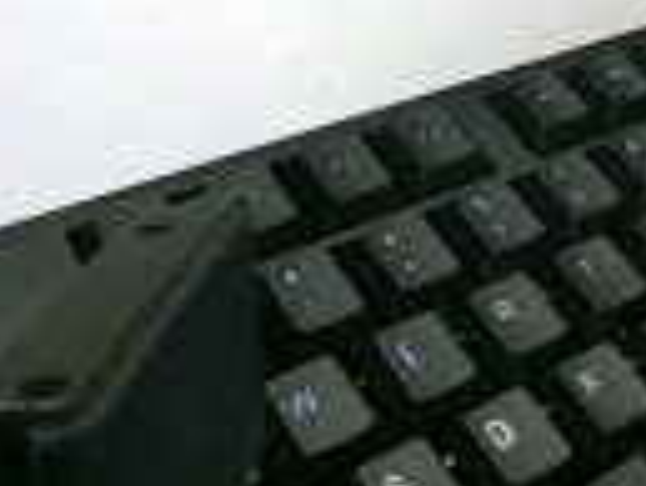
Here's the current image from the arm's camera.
[request] Can you estimate how far the keyboard seen at <568, 313> is from the spot at pixel <608, 17>? Use inches. Format: JSON
[reply] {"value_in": 4.8}
[request] Next: the spot at pixel <518, 343> or the spot at pixel <608, 17>, which is closer to the camera? Format: JSON
[reply] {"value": "spot at pixel <518, 343>"}
[request] What's the z-distance of the keyboard seen at <568, 313> from the camera? Use inches. Format: JSON
[reply] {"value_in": 7.3}
[request] How far is the spot at pixel <292, 92> from where the picture was taken? Use inches. Format: JSON
[reply] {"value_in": 9.7}
[request] Need depth of the spot at pixel <433, 17> from the camera. Use inches. Format: JSON
[reply] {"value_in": 10.6}
